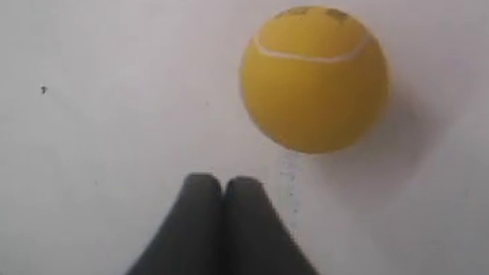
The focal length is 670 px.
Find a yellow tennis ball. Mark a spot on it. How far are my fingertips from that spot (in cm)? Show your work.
Where the fingertips would meet: at (220, 227), depth ≈ 12.0 cm
Yellow tennis ball: at (313, 72), depth ≈ 23.8 cm
Ahead = object depth - fingertip depth = 23.8 - 12.0 = 11.8 cm
Right of the fingertips ≈ 3.3 cm
Down from the fingertips ≈ -2.4 cm
Total distance = sqrt(ahead^2 + right^2 + down^2) = sqrt(11.8^2 + 3.3^2 + (-2.4)^2) = 12.5 cm
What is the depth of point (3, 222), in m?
0.326
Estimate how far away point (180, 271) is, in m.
0.084
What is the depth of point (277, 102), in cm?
24.3
